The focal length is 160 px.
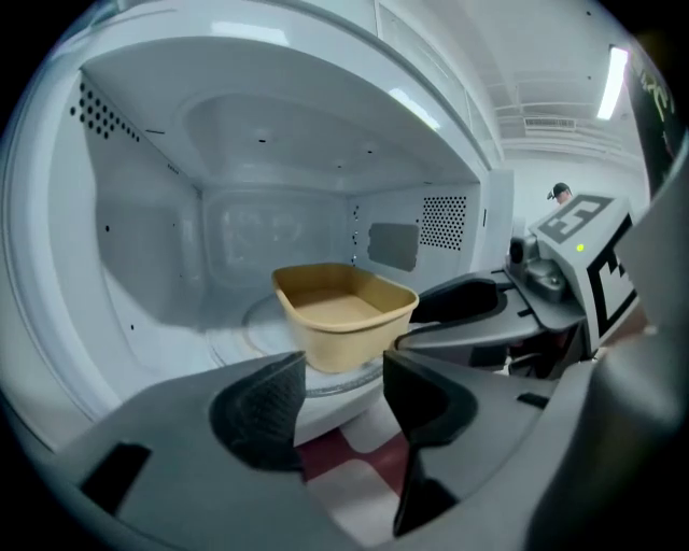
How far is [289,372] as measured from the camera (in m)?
0.070

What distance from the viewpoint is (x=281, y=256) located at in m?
0.307

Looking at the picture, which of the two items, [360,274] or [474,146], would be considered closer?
[474,146]

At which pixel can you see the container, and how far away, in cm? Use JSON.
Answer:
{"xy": [342, 313], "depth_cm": 15.7}

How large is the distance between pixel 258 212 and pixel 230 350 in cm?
23.4

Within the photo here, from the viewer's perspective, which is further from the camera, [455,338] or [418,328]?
[418,328]

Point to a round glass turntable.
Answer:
[259, 324]

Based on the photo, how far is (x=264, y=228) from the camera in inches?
10.79

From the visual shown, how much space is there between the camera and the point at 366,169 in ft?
0.665

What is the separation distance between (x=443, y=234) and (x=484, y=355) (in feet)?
0.506

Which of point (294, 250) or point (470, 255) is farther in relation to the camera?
point (294, 250)

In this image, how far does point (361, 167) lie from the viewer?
0.200m

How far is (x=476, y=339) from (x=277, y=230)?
321mm

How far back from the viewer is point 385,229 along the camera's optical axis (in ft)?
0.864

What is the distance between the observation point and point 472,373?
48 millimetres

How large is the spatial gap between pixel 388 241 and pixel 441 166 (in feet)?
0.497

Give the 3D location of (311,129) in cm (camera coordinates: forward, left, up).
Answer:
(10.9, 2.9, 12.3)

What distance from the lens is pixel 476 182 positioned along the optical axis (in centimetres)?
13.5

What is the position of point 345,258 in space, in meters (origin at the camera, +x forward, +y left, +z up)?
(0.378, 0.003, 0.038)
